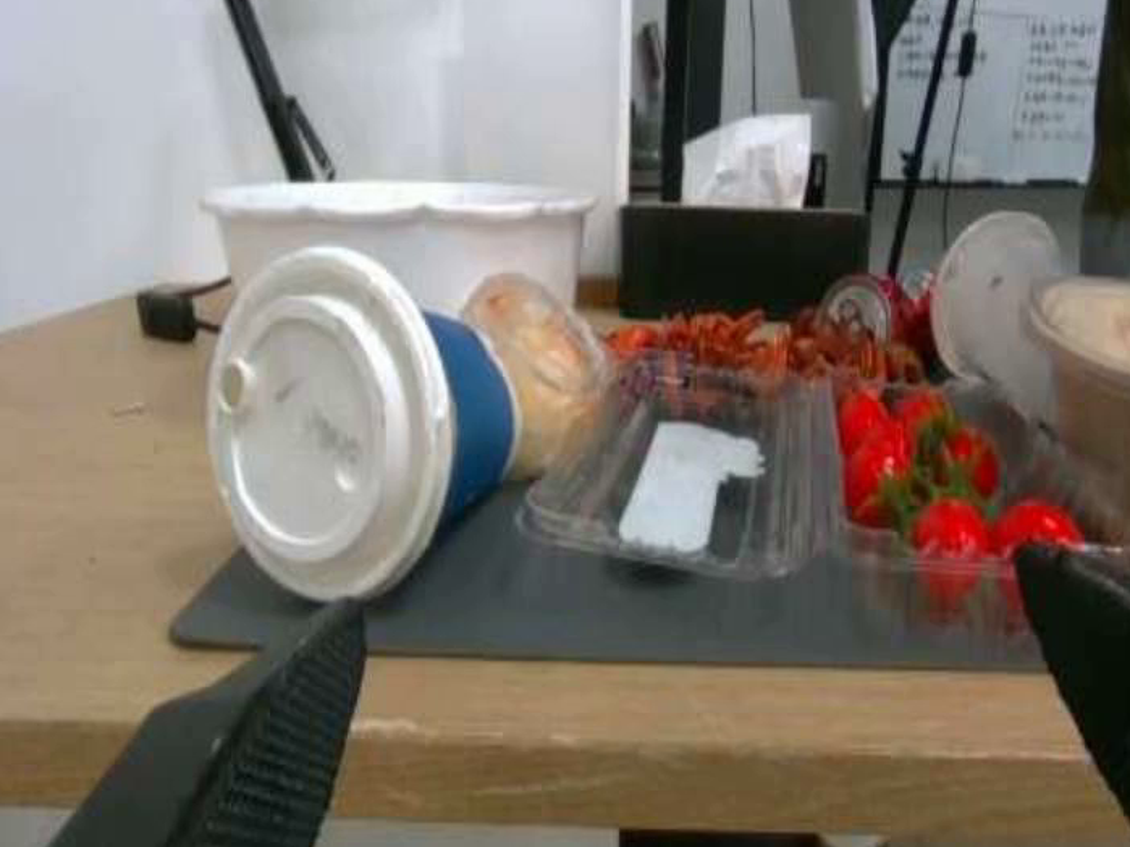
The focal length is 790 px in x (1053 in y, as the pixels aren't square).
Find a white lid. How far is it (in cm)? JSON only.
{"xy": [330, 403], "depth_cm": 24.1}
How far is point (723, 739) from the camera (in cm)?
21.2
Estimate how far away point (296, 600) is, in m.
0.265
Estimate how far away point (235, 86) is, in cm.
76.1
